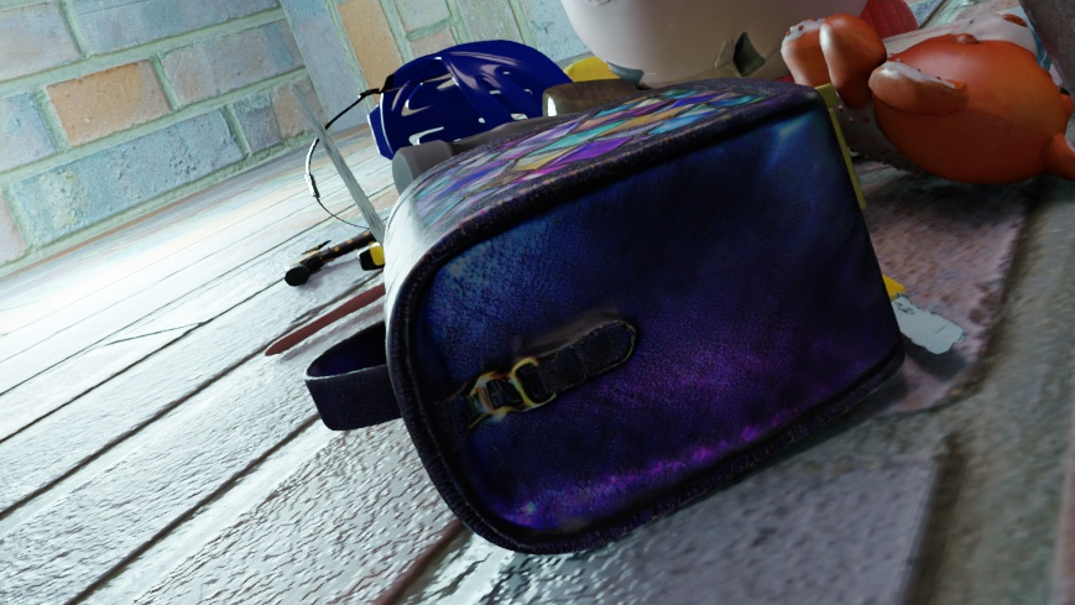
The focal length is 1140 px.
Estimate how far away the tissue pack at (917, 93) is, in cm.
79.6
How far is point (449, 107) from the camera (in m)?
0.947
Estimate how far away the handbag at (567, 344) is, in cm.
47.4
